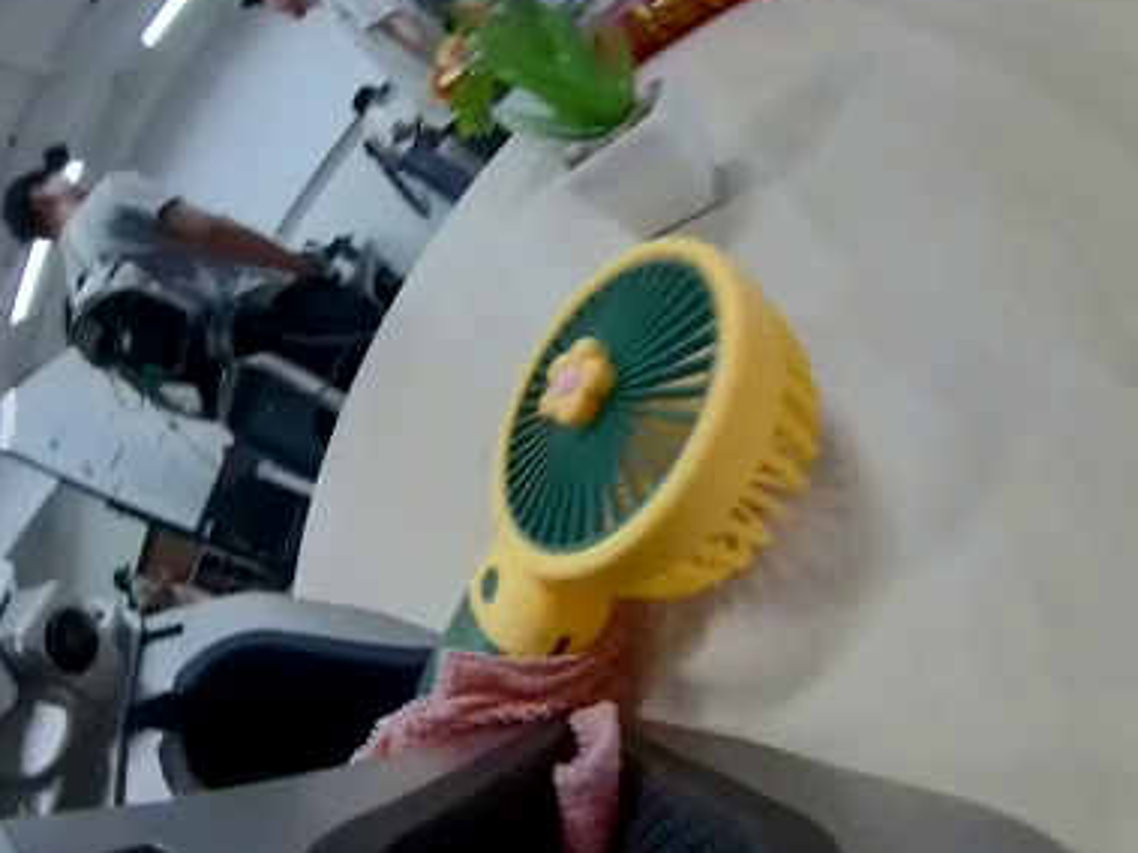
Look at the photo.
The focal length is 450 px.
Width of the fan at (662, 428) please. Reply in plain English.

Something like 7.0 centimetres.

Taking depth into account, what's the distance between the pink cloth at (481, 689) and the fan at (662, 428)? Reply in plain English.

About 6.4 centimetres.

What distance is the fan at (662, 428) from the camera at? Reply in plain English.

I'd say 8.4 centimetres.

